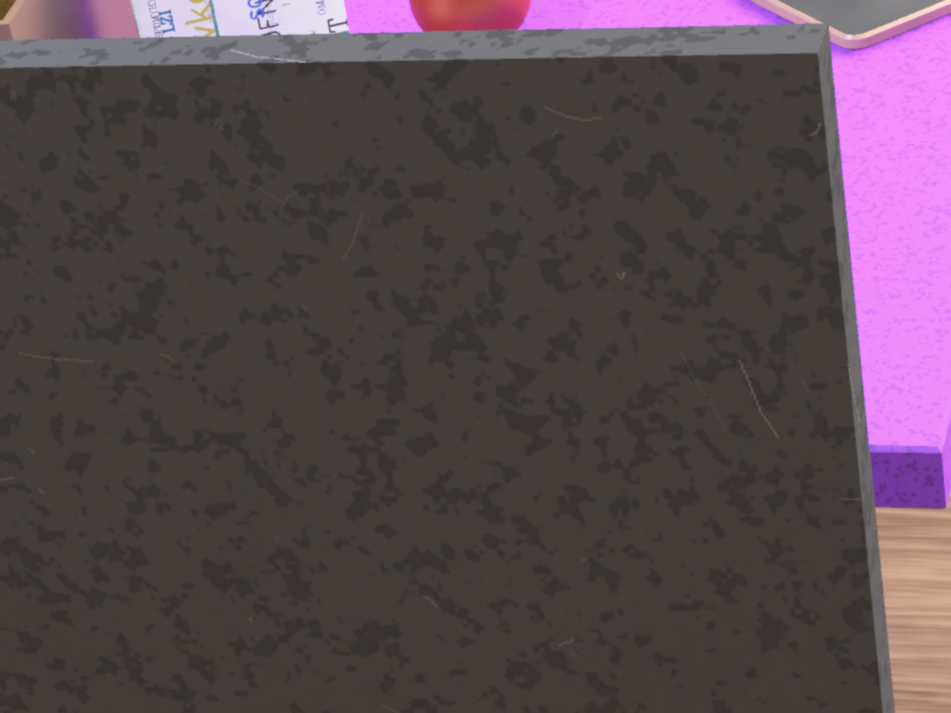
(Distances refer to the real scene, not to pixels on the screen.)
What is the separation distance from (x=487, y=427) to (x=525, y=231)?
0.253 ft

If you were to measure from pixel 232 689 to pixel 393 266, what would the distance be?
0.20m

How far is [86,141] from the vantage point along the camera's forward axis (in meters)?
1.00

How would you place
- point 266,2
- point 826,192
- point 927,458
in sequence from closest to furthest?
point 826,192 → point 927,458 → point 266,2

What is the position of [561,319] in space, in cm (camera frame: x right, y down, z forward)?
(2.7, -1.2, 99.4)

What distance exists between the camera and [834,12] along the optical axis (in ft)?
5.15

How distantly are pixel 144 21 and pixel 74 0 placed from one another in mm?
44

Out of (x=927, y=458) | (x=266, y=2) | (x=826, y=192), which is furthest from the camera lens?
(x=266, y=2)

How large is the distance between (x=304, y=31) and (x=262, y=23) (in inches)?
0.84

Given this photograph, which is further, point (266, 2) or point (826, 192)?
point (266, 2)

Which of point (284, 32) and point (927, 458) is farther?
point (284, 32)

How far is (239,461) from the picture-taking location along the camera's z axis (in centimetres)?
105.8

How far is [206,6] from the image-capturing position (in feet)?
4.89

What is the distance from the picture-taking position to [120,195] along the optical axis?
3.320 feet

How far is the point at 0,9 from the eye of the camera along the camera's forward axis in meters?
1.68

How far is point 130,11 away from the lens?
159.0cm

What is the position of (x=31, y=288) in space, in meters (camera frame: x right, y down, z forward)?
(-0.147, -0.023, 1.041)

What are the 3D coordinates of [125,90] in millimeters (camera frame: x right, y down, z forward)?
(-110, -84, 990)

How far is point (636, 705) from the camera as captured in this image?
107.0 cm

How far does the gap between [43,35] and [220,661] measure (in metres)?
0.46

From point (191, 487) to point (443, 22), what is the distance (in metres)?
0.56

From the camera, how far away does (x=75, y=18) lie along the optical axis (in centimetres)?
151.1
